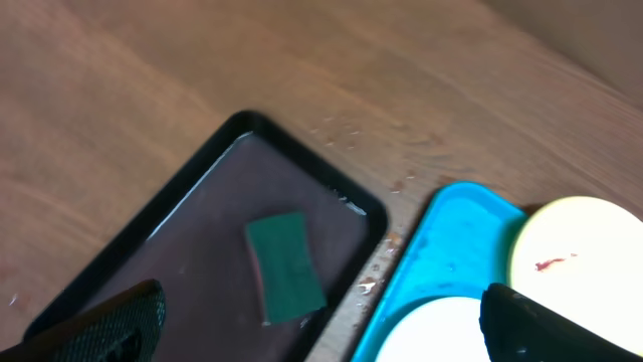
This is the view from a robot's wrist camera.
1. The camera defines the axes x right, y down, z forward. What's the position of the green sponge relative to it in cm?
(-2.7, 9.7, 28.7)
